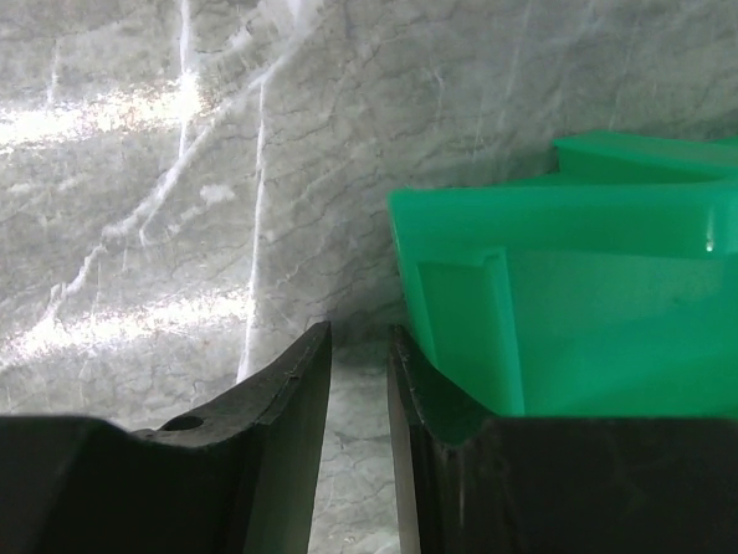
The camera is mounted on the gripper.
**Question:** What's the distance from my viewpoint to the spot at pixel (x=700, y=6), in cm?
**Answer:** ~13.0 centimetres

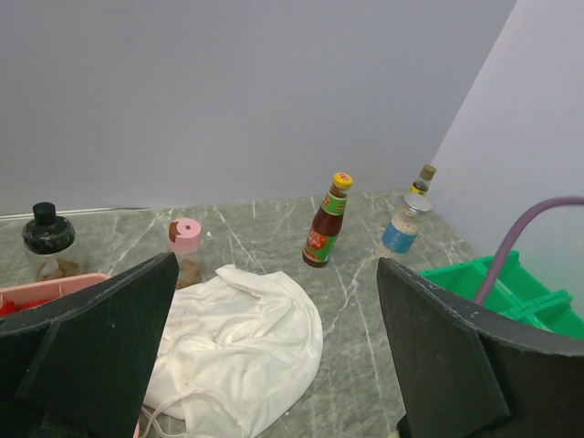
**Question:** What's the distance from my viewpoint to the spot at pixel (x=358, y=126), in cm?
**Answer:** ~79.6 centimetres

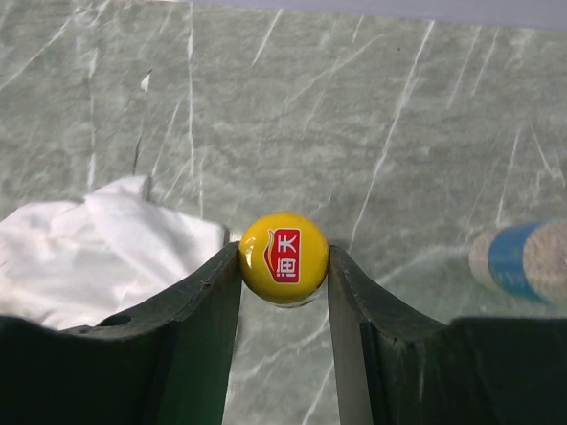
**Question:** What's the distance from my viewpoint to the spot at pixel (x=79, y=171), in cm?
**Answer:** ~36.7 centimetres

